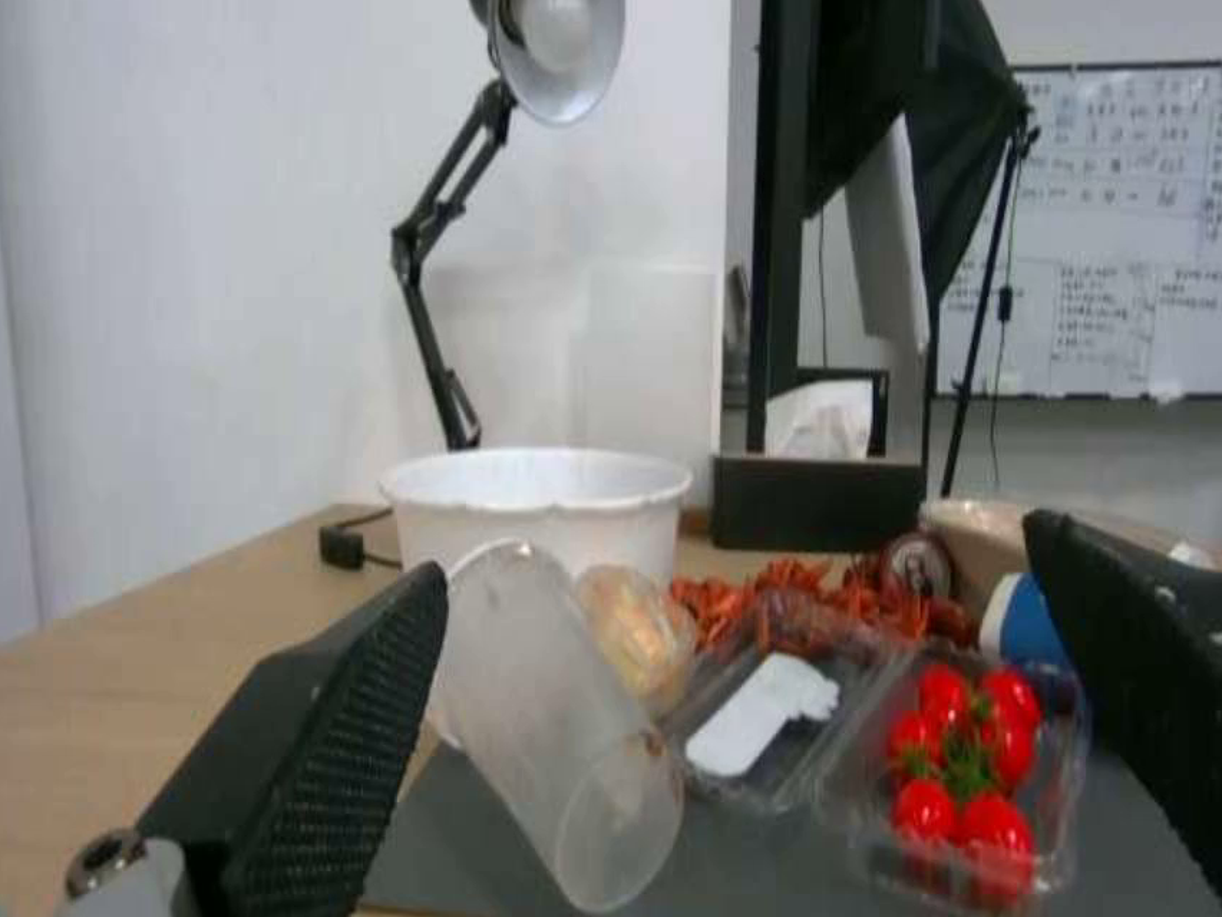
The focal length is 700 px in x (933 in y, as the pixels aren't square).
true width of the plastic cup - 2.6 in
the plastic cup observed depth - 10.5 in
